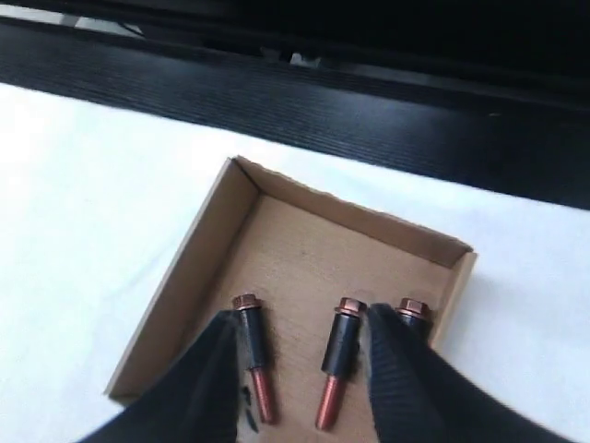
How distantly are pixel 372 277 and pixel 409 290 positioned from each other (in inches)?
0.93

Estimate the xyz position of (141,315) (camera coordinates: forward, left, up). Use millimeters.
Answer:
(313, 109, -78)

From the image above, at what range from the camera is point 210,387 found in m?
0.085

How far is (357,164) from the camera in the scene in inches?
12.43

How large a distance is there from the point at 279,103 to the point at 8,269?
9.48 inches

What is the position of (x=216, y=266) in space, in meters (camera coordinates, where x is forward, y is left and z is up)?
(0.298, 0.055, -0.042)

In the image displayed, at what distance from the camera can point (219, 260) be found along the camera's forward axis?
301mm

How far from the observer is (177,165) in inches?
13.63

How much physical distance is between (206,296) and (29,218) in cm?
16.7

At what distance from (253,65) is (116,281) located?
19.2 centimetres

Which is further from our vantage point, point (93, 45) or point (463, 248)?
point (93, 45)

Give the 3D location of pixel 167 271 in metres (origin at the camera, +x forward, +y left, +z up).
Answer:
(0.253, 0.074, -0.039)

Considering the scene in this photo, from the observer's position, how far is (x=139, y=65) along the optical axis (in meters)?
0.383

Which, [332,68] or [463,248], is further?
[332,68]

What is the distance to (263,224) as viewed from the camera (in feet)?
1.012

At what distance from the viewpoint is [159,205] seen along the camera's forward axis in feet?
1.109

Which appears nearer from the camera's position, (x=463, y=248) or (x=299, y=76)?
(x=463, y=248)

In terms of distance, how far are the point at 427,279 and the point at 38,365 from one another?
0.889ft

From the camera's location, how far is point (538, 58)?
0.302 meters

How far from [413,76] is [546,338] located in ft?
0.651

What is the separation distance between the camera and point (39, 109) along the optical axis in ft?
1.279
